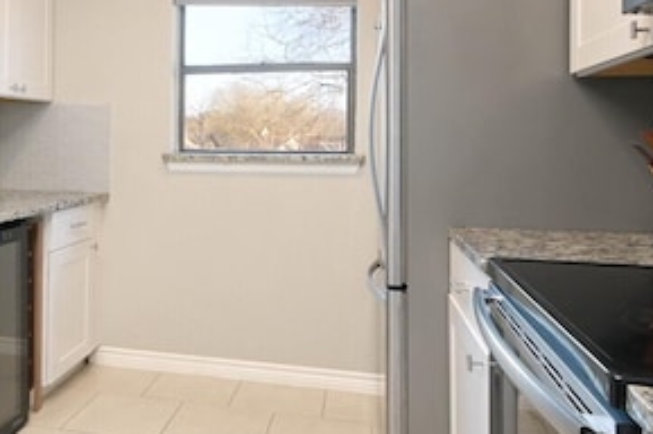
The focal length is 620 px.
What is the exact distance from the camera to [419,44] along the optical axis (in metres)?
2.09

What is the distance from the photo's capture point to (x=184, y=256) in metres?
3.13

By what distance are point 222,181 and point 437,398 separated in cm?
142

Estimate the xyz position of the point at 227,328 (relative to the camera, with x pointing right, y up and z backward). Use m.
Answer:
(-0.52, -0.55, -3.16)

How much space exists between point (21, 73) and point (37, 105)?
13.9 inches

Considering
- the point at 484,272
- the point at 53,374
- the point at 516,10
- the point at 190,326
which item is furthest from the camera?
the point at 190,326

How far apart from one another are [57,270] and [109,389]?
2.09ft

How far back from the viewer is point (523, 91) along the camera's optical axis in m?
2.11

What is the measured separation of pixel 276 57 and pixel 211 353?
1.52 metres

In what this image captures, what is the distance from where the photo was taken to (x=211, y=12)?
308 centimetres

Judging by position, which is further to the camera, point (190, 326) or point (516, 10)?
point (190, 326)

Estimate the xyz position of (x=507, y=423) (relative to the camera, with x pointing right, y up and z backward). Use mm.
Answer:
(348, -413, -1465)

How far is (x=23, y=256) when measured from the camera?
2403mm

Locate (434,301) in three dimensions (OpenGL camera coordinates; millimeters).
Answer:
(322, -259, -2188)

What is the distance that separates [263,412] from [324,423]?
0.26 metres

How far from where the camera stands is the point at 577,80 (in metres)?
2.11

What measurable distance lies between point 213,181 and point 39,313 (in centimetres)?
104

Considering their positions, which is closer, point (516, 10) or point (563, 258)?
point (563, 258)

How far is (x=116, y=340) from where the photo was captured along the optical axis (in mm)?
3196

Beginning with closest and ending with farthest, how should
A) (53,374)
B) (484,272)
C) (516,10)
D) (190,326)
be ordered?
1. (484,272)
2. (516,10)
3. (53,374)
4. (190,326)

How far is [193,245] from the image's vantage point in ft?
10.2

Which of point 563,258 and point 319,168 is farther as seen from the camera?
point 319,168

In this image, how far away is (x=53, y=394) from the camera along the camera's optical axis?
110 inches
